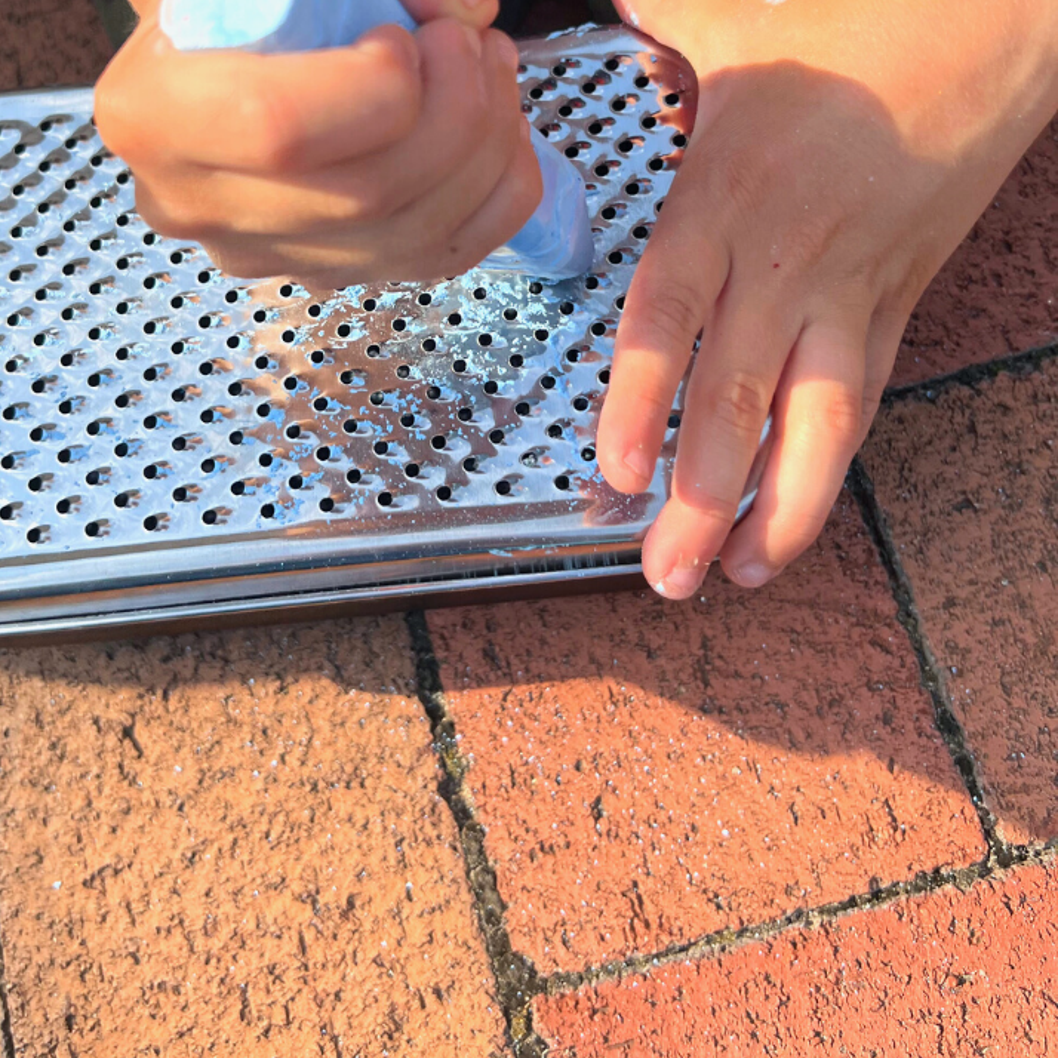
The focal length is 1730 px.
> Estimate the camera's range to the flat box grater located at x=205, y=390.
14.7 inches.
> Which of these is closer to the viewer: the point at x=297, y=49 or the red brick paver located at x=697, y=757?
The point at x=297, y=49.
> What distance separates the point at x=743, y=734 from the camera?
16.2 inches.
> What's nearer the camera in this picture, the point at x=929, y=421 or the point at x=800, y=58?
The point at x=800, y=58.
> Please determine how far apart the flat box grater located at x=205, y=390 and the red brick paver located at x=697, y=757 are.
5.9 inches.
